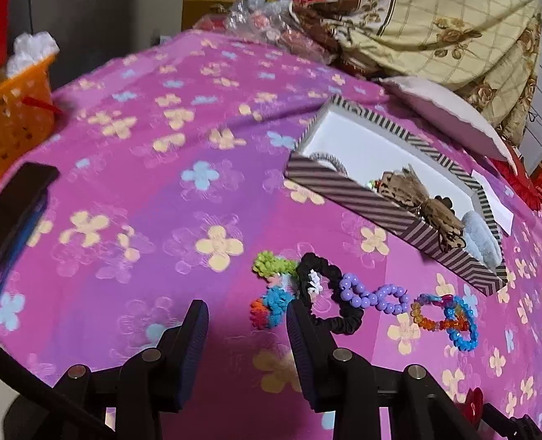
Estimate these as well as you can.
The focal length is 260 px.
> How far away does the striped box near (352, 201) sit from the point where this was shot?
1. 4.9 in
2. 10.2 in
2
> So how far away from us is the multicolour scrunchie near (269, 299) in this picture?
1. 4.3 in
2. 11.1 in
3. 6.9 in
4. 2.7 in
3
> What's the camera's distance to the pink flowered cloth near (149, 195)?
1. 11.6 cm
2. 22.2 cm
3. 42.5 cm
2
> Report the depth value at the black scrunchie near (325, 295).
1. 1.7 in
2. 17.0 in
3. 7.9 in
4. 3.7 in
3
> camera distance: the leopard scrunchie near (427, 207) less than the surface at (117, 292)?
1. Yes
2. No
2
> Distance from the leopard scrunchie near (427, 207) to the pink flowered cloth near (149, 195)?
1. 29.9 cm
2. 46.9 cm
1
